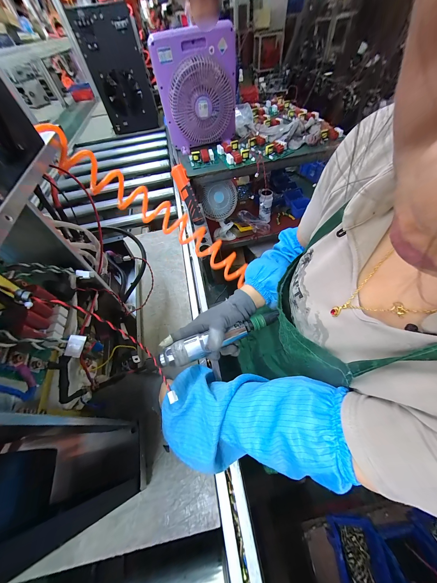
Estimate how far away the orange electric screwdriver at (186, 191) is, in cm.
68.0
